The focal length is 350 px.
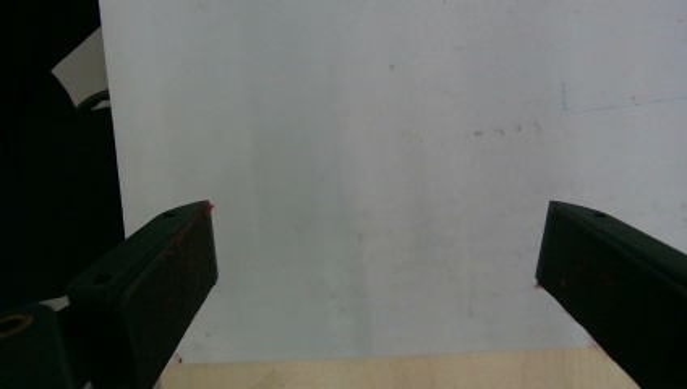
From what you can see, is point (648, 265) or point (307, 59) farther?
point (307, 59)

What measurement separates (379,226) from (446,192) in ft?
0.138

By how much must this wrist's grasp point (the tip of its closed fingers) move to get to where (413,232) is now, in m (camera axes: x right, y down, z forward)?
(0.032, 0.015, 0.089)

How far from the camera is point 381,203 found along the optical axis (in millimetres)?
202

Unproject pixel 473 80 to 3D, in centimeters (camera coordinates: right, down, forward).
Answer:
(7.2, -6.2, 19.2)

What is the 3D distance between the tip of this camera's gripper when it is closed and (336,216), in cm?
9.4

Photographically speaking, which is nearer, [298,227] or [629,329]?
[629,329]

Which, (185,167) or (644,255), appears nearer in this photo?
(644,255)

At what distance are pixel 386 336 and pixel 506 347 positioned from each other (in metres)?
0.068

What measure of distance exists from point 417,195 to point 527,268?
0.073 m

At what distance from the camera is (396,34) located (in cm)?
19.3

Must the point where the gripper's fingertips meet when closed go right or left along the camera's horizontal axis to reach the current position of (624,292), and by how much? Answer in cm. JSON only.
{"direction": "right", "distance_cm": 4.7}

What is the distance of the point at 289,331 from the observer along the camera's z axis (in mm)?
217

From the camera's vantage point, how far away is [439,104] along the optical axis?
19.5cm

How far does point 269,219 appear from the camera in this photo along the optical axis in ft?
0.694

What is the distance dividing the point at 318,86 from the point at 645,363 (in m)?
0.179

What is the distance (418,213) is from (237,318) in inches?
5.14

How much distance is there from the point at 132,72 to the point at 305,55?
0.114 m

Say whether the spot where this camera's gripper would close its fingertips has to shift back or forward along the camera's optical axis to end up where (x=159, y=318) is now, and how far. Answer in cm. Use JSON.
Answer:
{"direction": "back", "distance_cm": 4.4}

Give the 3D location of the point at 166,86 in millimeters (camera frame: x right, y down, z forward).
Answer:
(-109, -67, 217)

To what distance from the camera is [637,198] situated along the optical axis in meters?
0.188

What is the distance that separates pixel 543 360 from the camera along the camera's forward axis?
196mm

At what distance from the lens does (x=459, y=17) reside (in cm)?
19.0

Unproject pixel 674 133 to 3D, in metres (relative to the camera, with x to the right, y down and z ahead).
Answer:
(0.175, -0.032, 0.184)

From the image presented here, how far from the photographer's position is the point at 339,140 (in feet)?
0.663
